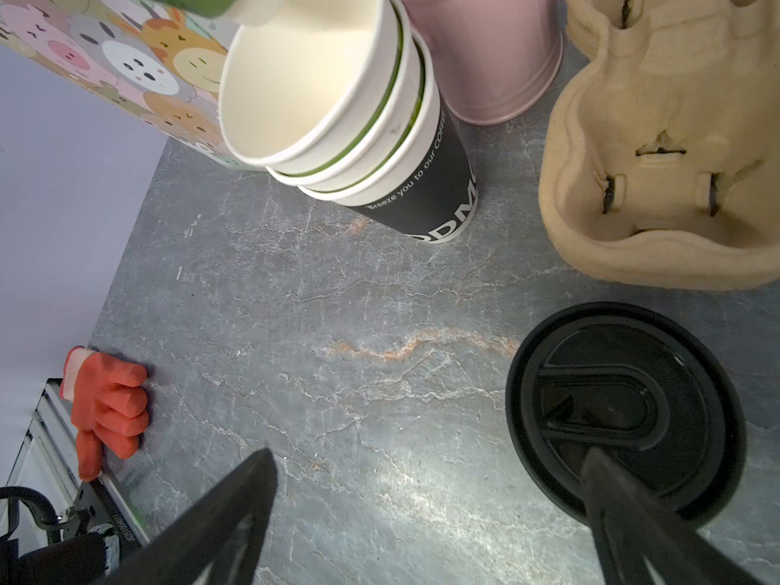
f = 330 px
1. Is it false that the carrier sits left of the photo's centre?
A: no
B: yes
B
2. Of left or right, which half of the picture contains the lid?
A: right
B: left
A
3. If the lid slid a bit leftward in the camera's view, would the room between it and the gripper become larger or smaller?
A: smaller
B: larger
A
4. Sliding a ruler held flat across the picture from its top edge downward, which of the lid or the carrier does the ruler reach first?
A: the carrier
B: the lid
A
